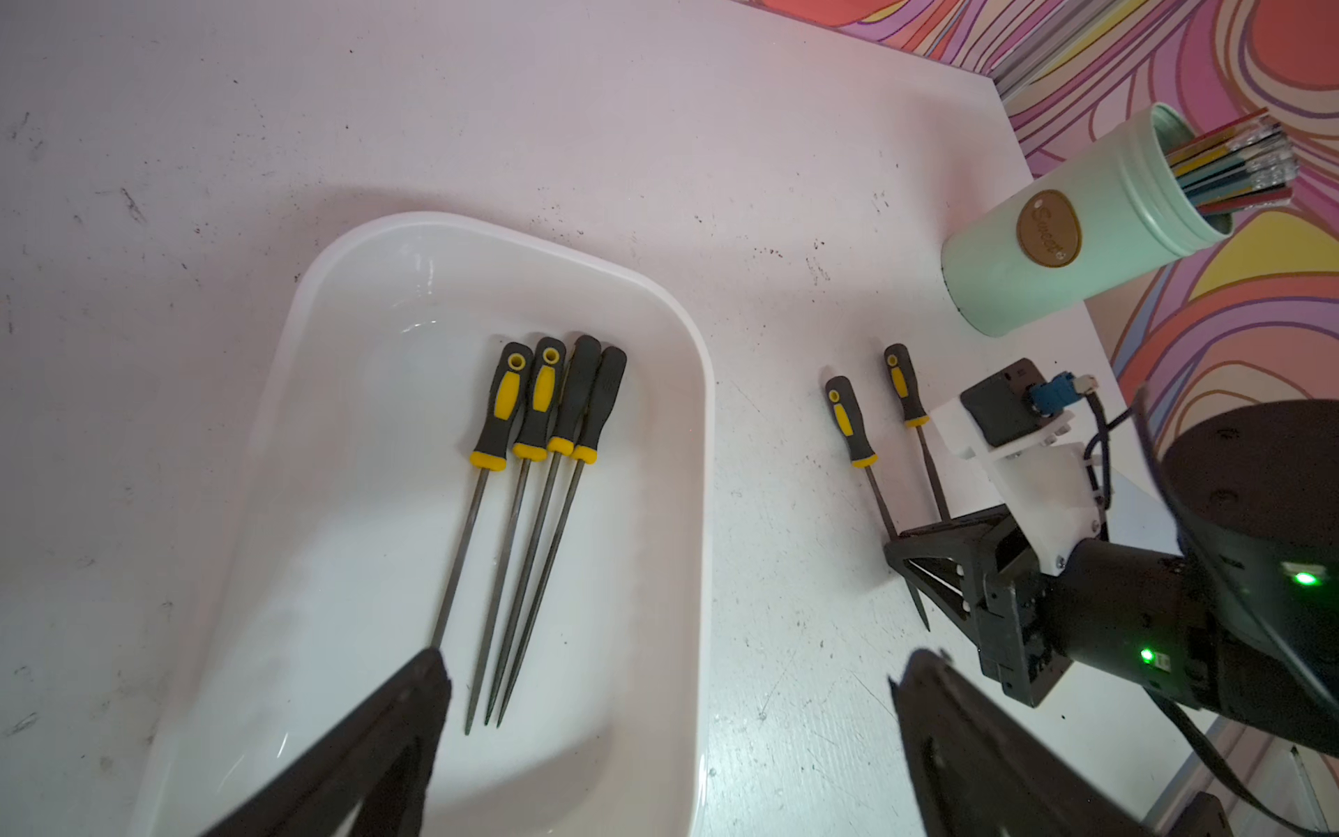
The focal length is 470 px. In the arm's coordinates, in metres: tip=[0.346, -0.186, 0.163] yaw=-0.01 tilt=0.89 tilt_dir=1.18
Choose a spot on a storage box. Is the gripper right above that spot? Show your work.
Storage box: pixel (694, 434)
Spot straight below the gripper: (540, 626)
Offset right in the picture ≈ 0.057 m
Offset up in the picture ≈ 0.083 m
Picture right, in the arm's axes = (cos(yaw), sin(yaw)) = (cos(-0.01), sin(-0.01)) = (1.000, -0.010)
Picture up, in the arm's axes = (-sin(yaw), cos(yaw)) = (0.010, 1.000)
Move = offset right * picture right + offset up * picture up = 0.057 * (1.000, -0.010) + 0.083 * (0.010, 1.000) = (0.058, 0.082) m
New position = tip + move = (0.346, -0.186) + (0.058, 0.082) = (0.404, -0.104) m
Distance to move = sqrt(0.058^2 + 0.082^2) = 0.100 m
Lined up (within 0.02 m)? 0.100 >= 0.02, so no
